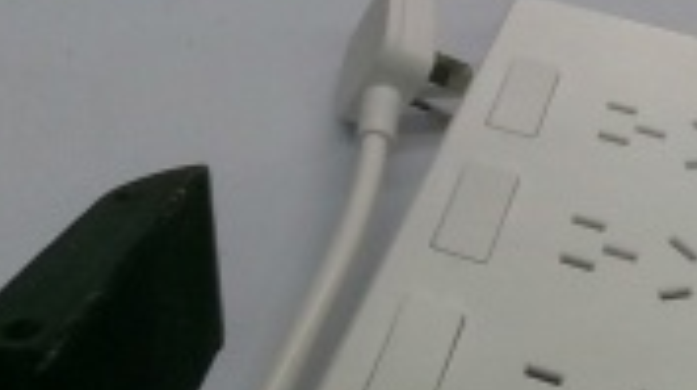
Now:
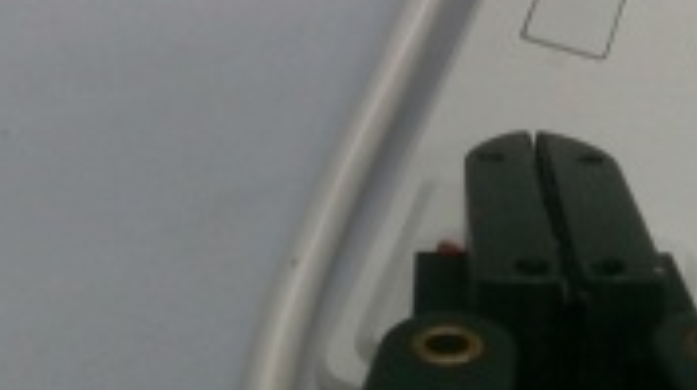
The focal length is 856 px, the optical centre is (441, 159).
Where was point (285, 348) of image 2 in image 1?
out of view
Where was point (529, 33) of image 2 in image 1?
out of view
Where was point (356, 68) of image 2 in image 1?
out of view
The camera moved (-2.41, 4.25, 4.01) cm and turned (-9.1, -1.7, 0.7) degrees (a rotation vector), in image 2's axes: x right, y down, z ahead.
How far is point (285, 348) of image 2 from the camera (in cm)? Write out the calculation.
Same point in image 1: out of view, so can't triangulate
Depth ≈ 12.7 cm
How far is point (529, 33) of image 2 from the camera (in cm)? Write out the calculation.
Same point in image 1: out of view, so can't triangulate
Depth ≈ 13.7 cm
